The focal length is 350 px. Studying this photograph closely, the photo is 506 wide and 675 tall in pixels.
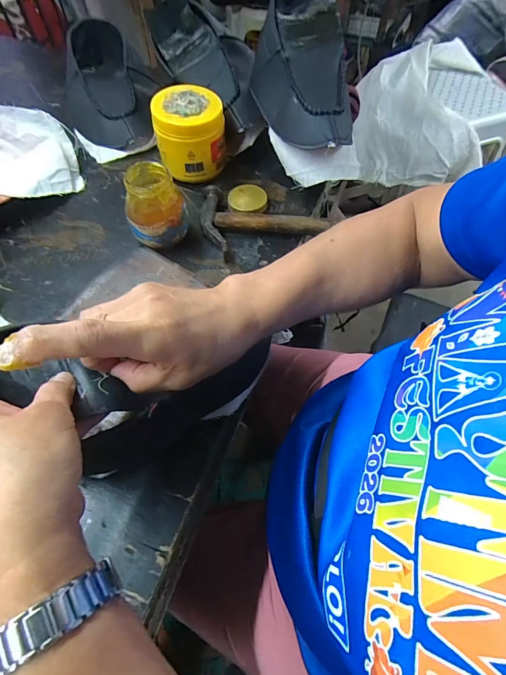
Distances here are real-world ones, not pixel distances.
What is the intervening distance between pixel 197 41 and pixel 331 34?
215mm

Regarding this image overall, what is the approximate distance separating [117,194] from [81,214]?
0.190 ft

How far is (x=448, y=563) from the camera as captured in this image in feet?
0.51

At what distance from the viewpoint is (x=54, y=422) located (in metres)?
0.19

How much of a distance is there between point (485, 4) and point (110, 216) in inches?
55.54

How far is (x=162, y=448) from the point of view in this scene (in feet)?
1.08

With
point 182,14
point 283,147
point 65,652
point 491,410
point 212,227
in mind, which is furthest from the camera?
point 182,14

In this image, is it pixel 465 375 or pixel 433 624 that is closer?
pixel 433 624

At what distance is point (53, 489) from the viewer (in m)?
0.17

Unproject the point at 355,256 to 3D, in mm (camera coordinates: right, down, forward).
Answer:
(88, -70, 303)

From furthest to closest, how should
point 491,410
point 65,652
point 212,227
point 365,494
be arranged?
point 212,227 → point 365,494 → point 491,410 → point 65,652

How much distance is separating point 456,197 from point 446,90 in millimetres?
881

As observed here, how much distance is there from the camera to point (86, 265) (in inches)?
17.37

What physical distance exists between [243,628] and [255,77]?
2.273 ft

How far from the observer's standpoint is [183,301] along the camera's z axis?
23.6cm

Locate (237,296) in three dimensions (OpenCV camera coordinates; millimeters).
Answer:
(-12, -31, 264)

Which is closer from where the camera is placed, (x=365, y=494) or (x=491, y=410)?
(x=491, y=410)

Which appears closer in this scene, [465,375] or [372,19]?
[465,375]

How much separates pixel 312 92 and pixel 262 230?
178 mm

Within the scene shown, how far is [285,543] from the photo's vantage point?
0.31 m

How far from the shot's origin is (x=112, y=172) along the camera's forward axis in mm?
535

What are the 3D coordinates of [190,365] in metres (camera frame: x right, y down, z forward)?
(-0.041, 0.018, 0.236)

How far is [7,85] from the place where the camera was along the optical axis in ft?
2.20
